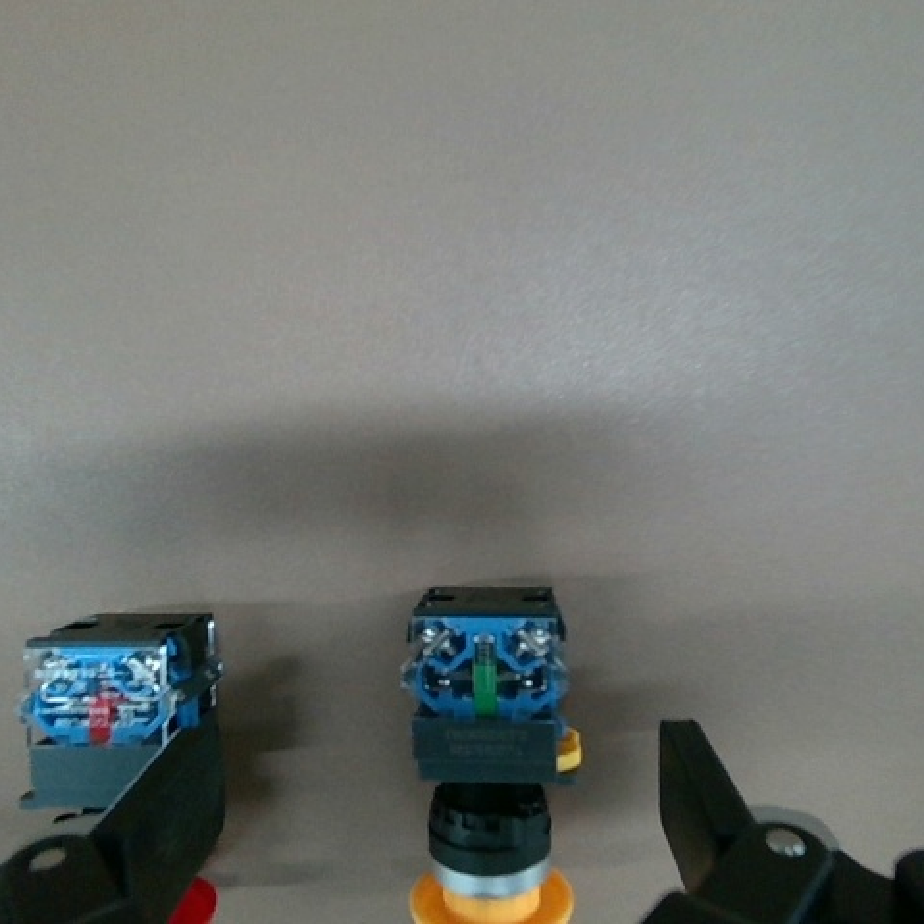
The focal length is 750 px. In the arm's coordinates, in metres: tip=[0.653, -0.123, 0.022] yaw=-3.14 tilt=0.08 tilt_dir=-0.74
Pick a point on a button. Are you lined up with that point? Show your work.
Button: at (486, 740)
Where the gripper would land: (444, 721)
Gap right in the picture ≈ 0.009 m
Gap up in the picture ≈ -0.004 m
Picture right, in the arm's axes = (cos(yaw), sin(yaw)) = (cos(-3.14), sin(-3.14)) = (-1.000, -0.002)
Picture up, in the arm's axes = (-sin(yaw), cos(yaw)) = (0.002, -1.000)
Move = gap right × picture right + gap up × picture up = 0.009 × (-1.000, -0.002) + (-0.004) × (0.002, -1.000) = (-0.009, 0.004) m
New position = tip + move = (0.653, -0.123) + (-0.009, 0.004) = (0.644, -0.119) m
Length of the move = √((-0.009)² + 0.004²) = 0.010 m
Lined up (within 0.02 m)? 0.010 < 0.02, so yes
